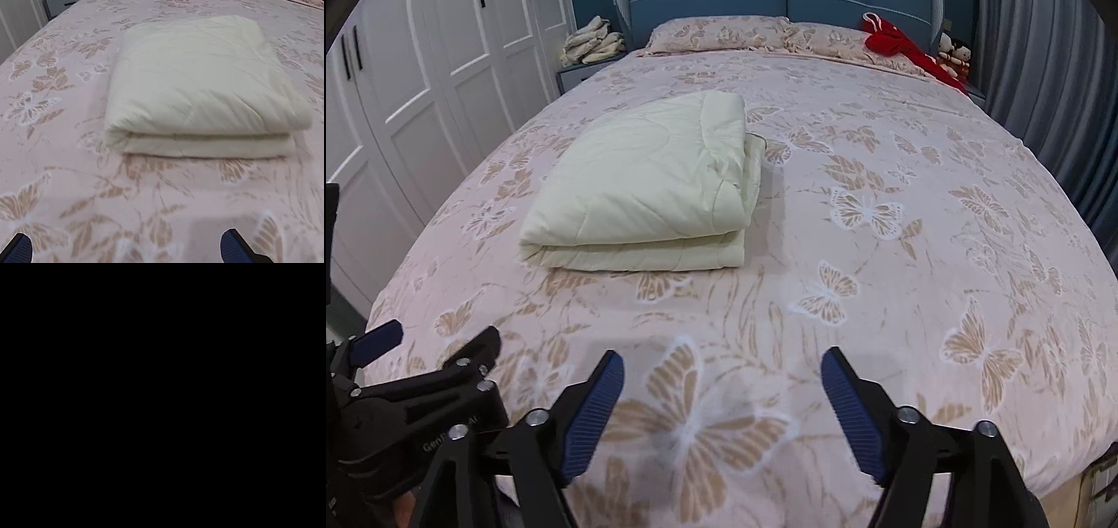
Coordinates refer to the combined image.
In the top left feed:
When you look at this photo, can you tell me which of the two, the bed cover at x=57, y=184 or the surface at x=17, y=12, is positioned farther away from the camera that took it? surface at x=17, y=12
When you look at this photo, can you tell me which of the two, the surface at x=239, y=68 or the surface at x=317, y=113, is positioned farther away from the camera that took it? surface at x=317, y=113
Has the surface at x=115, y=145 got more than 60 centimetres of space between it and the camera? no
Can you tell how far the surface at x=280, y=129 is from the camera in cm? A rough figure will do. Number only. 25
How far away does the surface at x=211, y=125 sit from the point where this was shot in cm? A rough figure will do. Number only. 25
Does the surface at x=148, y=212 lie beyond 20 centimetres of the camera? yes
